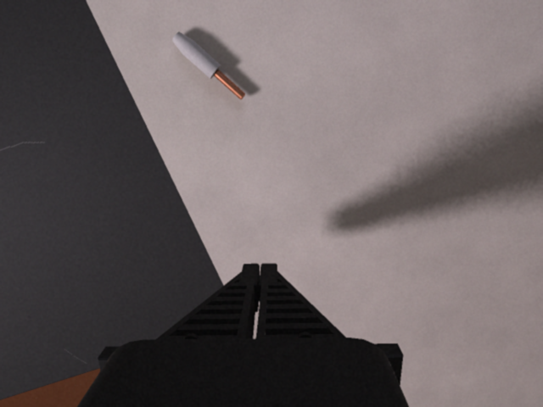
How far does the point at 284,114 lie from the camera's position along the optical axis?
6.96 inches

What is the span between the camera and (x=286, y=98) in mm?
174

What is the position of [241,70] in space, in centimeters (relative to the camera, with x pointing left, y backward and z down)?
(1.5, -16.9, -6.8)

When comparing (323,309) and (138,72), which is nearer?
(138,72)

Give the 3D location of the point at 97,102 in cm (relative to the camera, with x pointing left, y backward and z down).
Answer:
(9.1, -17.3, -5.3)

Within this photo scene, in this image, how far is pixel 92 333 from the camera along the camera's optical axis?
21.9 cm

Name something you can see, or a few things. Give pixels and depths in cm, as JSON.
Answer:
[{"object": "plug", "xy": [204, 62], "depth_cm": 16.0}]

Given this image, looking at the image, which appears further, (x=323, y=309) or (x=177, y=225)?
(x=323, y=309)

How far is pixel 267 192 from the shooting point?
0.19m

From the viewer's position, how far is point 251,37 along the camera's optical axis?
0.17m

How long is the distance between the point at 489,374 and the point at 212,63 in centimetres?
27.7

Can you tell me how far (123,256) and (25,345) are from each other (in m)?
0.10

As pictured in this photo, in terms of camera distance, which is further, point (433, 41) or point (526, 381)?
point (526, 381)

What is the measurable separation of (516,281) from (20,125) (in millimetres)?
306

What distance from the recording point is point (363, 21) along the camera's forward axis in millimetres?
163

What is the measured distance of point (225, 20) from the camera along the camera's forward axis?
0.16 m

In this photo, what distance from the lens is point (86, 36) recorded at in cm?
16.3

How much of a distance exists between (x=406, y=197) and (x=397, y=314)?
81 mm
